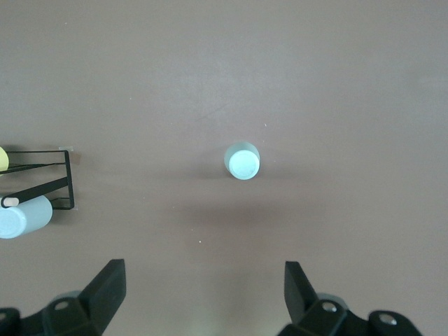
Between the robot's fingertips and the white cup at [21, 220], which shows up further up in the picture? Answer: The white cup at [21, 220]
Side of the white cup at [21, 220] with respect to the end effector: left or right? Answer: Left
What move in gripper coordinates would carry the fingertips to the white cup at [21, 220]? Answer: Left by 33.1 centimeters; down by 5.9 centimeters; forward by 28.6 centimeters
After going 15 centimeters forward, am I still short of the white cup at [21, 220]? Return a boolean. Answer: True
